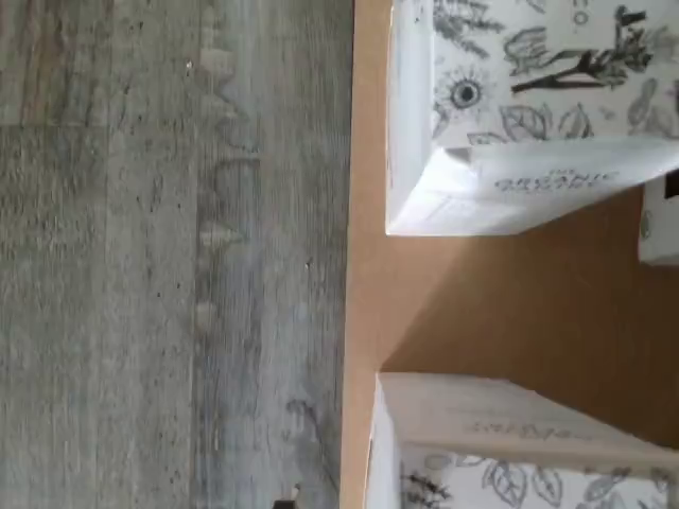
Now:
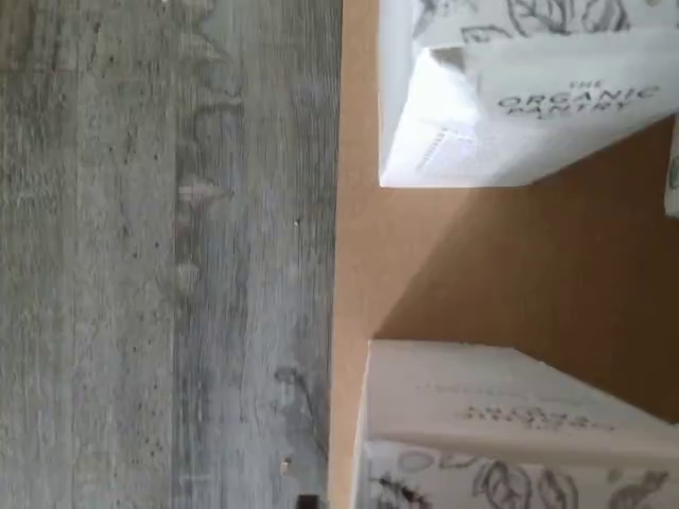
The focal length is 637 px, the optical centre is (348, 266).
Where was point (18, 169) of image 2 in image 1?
[52, 216]
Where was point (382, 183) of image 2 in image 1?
[388, 232]
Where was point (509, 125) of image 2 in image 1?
[503, 197]
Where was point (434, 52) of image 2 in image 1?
[447, 150]
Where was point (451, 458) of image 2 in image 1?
[465, 459]
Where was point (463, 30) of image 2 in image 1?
[468, 135]
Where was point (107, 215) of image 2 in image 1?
[133, 259]
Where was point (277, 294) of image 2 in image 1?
[289, 330]
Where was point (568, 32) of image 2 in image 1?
[547, 138]
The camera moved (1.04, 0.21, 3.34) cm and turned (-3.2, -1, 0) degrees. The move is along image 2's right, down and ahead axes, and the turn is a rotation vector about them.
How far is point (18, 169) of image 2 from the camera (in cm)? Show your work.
In image 1: (52, 216)
Lens distortion: small
With the camera's turn undone = (52, 216) rotated by (3.2, 1, 0) degrees = (64, 181)
Shift in x = 64 − 18 = 46 px
Pixels from centre = 64 − 348 = -284 px
Depth = (focal length × move right − pixels from centre × move ahead) / shift = (637 × 1.04 − (-284) × 3.34) / 46 = (662.48 − (-948.56)) / 46 = 1611.04 / 46 = 35.0 cm
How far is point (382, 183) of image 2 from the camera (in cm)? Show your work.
In image 1: (388, 232)
Lens distortion: small
With the camera's turn undone = (388, 232) rotated by (3.2, 1, 0) degrees = (399, 196)
Shift in x = 399 − 382 = 17 px
Pixels from centre = 399 − 348 = 51 px
Depth = (focal length × move right − pixels from centre × move ahead) / shift = (637 × 1.04 − 51 × 3.34) / 17 = (662.48 − 170.34) / 17 = 492.14 / 17 = 28.9 cm
